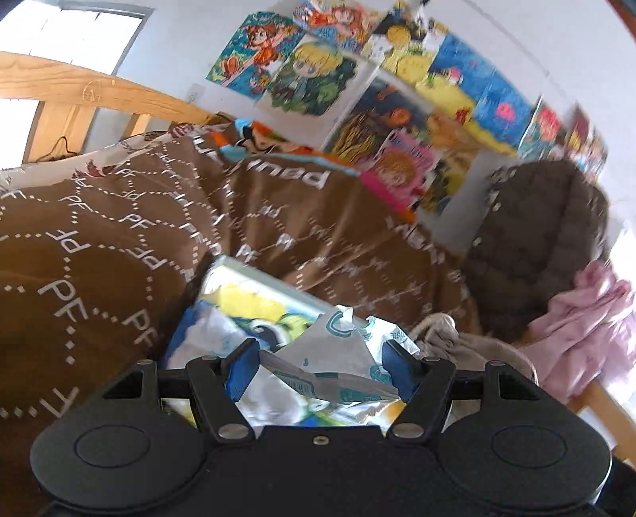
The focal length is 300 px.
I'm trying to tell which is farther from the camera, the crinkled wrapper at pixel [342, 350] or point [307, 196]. Point [307, 196].
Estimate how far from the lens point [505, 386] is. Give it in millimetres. 80 mm.
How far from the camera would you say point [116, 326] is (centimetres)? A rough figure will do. 17 cm.
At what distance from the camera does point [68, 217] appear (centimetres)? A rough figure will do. 18 cm.
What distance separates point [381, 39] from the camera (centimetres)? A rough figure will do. 87 cm.
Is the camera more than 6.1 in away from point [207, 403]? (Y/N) N.
